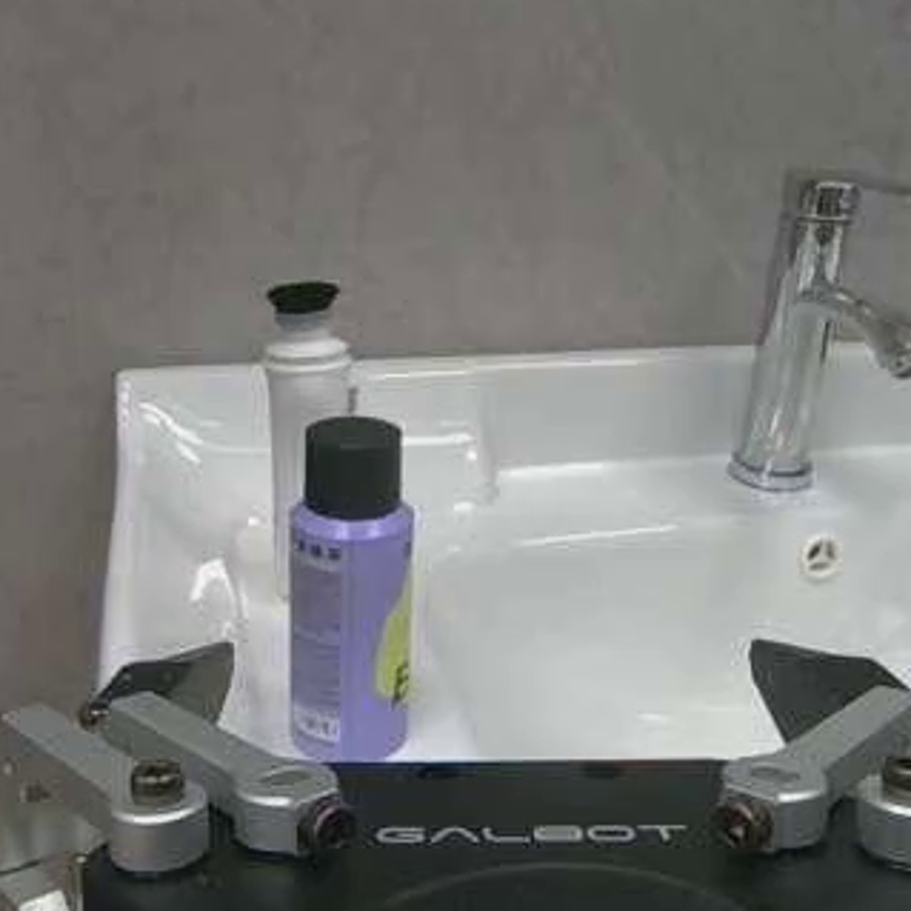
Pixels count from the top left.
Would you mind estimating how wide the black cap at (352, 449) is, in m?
0.031 m

